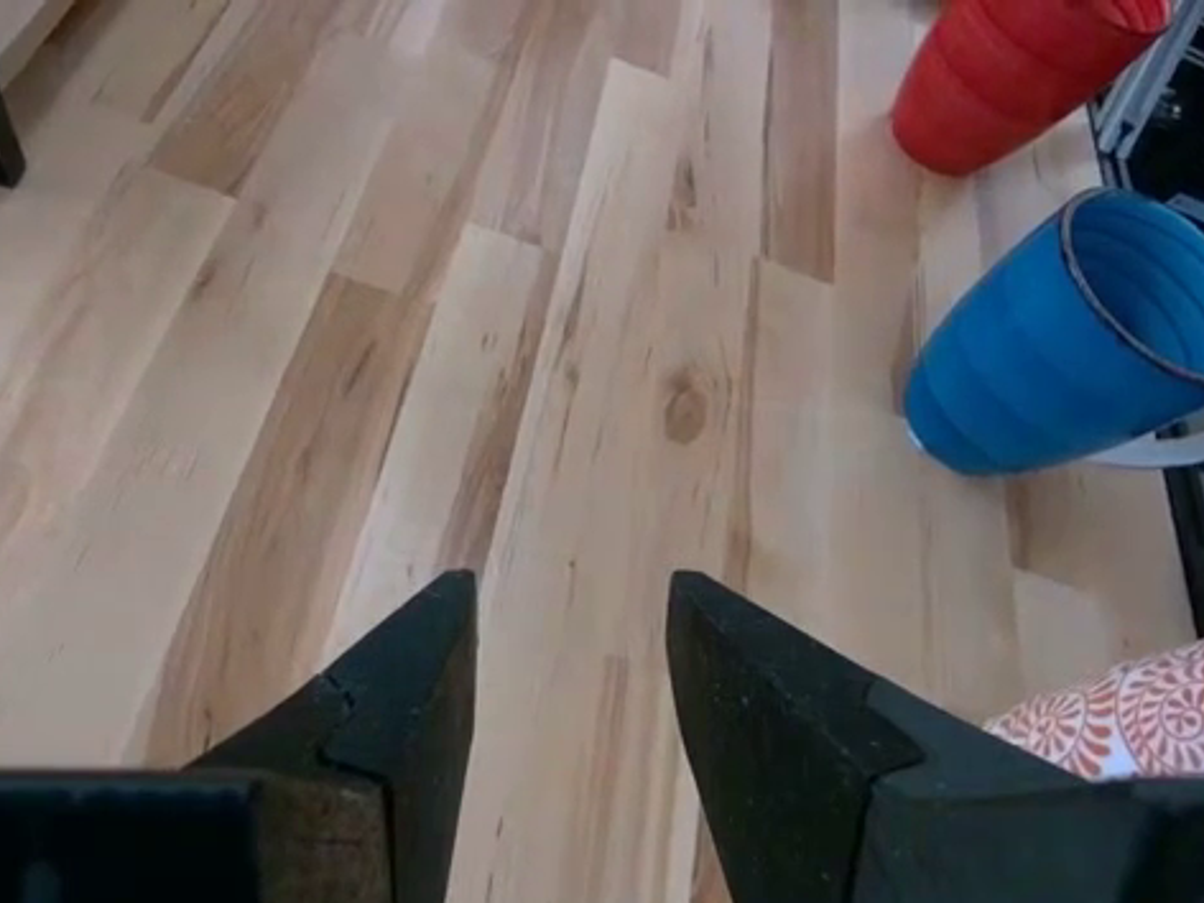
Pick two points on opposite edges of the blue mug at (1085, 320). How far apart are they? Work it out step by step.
Physical size ≈ 9.9 cm
Opposite edges: (1080, 195), (1091, 457)
Size in the image = sqrt((1091 - 1080)^2 + (457 - 195)^2) = 262 px
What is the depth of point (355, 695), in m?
0.070
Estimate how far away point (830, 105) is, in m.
0.463
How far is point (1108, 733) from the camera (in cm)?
23.4
